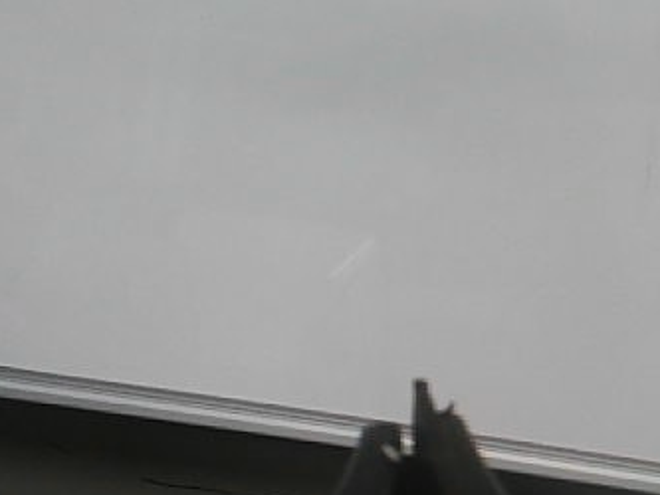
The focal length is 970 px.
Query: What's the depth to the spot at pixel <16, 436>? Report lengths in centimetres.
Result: About 124.3 cm
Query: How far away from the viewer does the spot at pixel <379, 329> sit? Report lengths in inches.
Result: About 18.2 in
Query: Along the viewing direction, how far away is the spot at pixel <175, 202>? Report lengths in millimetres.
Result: About 450 mm
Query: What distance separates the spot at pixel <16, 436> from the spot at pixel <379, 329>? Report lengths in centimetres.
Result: About 90.1 cm
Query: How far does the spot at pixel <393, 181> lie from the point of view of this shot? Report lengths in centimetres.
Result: About 42.6 cm
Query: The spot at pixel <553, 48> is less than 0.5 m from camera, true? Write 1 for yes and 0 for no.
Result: 1
